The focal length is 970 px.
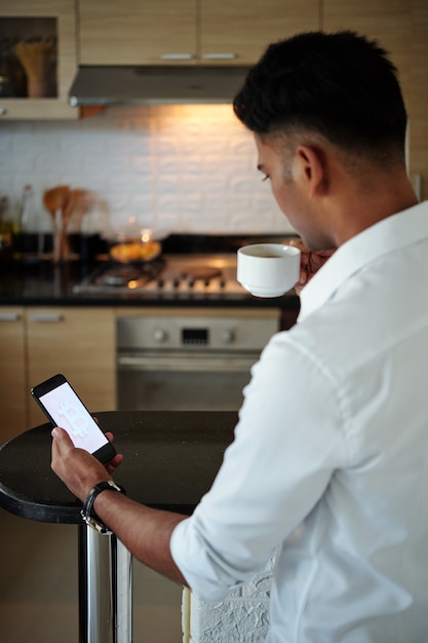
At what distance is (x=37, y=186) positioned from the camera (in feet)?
14.0

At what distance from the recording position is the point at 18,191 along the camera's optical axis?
167 inches

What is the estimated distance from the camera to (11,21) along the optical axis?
12.4 feet

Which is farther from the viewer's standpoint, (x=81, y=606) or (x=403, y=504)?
(x=81, y=606)

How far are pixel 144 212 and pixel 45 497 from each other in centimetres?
278

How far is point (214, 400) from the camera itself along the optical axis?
3822mm

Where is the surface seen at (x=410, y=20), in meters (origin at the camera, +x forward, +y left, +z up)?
(3.70, -0.75, 1.15)

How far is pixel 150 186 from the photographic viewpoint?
4.23 m

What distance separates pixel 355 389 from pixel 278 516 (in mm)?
176

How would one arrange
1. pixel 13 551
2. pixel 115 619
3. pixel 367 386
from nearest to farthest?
pixel 367 386, pixel 115 619, pixel 13 551

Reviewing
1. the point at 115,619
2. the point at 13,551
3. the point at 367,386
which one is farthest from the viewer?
the point at 13,551

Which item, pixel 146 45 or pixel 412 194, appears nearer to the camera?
pixel 412 194

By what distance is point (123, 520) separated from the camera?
1346 millimetres

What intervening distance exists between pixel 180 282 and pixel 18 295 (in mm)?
619

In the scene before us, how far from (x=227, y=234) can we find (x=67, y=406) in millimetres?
2648

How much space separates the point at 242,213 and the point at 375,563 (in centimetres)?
318

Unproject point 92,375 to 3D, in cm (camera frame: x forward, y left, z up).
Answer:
(374, 47, -21)

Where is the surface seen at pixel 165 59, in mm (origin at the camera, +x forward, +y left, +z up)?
(3725, 186, 1009)

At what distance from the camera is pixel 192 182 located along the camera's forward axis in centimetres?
422

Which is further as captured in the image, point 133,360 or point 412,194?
point 133,360

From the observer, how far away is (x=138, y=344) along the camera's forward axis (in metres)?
3.69

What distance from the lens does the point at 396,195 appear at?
3.82 ft

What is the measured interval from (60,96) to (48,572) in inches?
71.0
